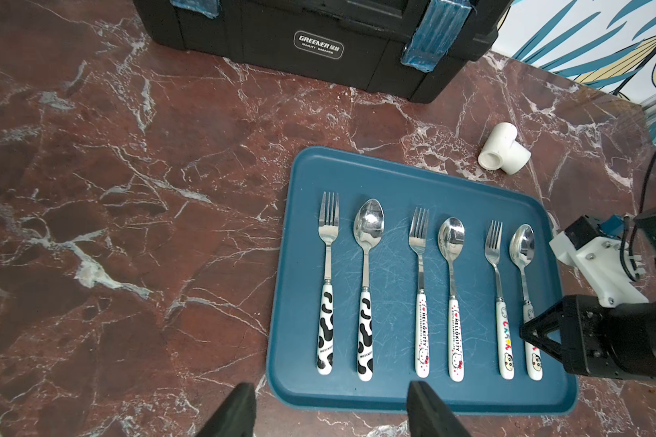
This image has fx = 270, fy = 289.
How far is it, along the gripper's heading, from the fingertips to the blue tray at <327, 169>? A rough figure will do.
about 28 cm

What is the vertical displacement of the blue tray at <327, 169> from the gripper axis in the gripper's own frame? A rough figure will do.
1 cm up

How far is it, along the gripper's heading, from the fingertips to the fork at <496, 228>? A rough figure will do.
about 28 cm

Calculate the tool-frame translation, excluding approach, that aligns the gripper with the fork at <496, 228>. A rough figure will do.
23 cm right and 7 cm down

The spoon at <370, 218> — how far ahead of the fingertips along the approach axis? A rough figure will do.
about 22 cm

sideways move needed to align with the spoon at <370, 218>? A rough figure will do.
4 cm right

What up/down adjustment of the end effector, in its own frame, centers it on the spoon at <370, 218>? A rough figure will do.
3 cm down

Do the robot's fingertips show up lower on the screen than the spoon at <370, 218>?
yes

